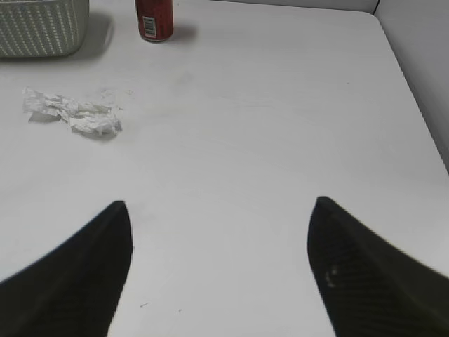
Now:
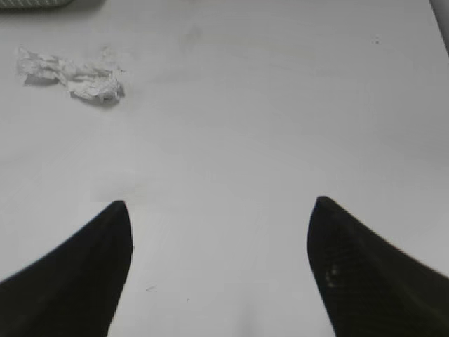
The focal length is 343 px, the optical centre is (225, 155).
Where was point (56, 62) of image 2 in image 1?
[60, 100]
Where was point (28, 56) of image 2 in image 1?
[34, 95]
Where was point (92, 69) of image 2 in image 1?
[93, 106]
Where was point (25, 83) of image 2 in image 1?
[30, 120]
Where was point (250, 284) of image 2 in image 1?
[241, 300]
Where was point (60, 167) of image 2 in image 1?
[58, 193]
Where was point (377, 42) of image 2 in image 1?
[348, 85]
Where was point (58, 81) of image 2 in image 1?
[60, 117]
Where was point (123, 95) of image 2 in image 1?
[120, 130]
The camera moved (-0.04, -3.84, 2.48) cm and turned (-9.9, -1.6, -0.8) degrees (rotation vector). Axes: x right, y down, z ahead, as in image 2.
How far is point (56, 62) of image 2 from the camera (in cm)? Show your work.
Same point in image 1: (60, 100)
Lens distortion: small
Corrected for the turn = (60, 100) rotated by (9.9, 1.6, 0.8) degrees = (66, 36)
Disparity in y = 36 - 62 = -26 px
Pixels from centre = 36 - 155 = -119 px
Depth = (focal length * move down - pixels from centre * move ahead) / disparity = (343 * (-3.84) - (-119) * 2.48) / (-26) = (-1317.12 - (-295.12)) / (-26) = -1022 / (-26) = 39.3 cm
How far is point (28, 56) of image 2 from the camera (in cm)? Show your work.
Same point in image 1: (34, 95)
Lens distortion: small
Corrected for the turn = (34, 95) rotated by (9.9, 1.6, 0.8) degrees = (39, 30)
Disparity in y = 30 - 56 = -26 px
Pixels from centre = 30 - 155 = -125 px
Depth = (focal length * move down - pixels from centre * move ahead) / disparity = (343 * (-3.84) - (-125) * 2.48) / (-26) = (-1317.12 - (-310)) / (-26) = -1007.12 / (-26) = 38.7 cm
